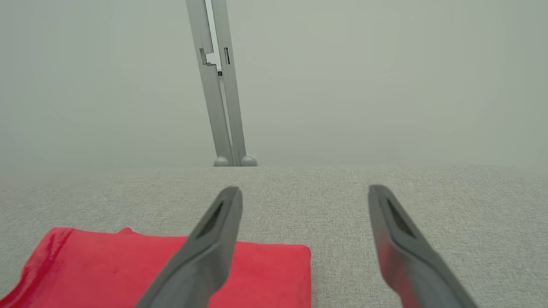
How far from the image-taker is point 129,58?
744 mm

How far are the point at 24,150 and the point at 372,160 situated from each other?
92.2 centimetres

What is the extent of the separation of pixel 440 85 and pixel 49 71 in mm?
899

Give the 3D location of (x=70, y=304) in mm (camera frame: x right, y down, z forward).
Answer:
(-135, 100, 212)

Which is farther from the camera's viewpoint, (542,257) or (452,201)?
(452,201)

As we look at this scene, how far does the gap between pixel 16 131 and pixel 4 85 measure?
12.3 cm

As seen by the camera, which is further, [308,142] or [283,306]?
[308,142]

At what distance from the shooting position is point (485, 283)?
0.247m

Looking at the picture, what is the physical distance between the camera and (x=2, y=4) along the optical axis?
72.7 cm

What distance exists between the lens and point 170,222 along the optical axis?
35.4cm

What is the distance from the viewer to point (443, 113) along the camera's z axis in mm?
714

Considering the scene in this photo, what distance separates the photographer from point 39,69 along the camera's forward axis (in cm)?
78.2

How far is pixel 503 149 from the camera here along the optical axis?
2.402ft

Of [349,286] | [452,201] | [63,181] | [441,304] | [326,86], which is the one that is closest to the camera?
[441,304]

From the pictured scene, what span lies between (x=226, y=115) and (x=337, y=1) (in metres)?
0.348

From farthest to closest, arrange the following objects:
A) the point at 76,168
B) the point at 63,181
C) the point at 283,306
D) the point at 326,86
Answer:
the point at 76,168 > the point at 326,86 > the point at 63,181 > the point at 283,306

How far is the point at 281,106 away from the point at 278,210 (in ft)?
1.401

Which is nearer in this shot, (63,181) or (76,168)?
(63,181)

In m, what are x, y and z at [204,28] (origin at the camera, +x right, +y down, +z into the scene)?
(-0.145, -0.264, 0.698)

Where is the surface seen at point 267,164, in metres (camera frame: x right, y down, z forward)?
(-0.015, 0.027, 0.819)

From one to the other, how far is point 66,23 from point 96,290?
716mm

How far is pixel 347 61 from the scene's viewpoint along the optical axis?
2.266 ft

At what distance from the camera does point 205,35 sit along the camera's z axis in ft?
2.310
